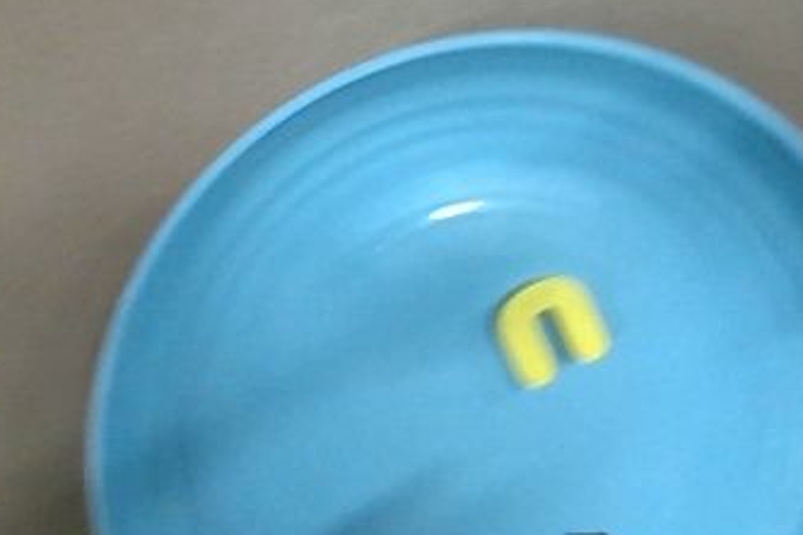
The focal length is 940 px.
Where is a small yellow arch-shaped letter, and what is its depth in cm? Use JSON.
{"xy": [560, 300], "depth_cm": 22.5}
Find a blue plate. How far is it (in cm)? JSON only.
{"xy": [338, 480], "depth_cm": 23.2}
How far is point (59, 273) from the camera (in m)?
0.228
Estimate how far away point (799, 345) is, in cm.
23.3
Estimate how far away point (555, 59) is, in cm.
21.3
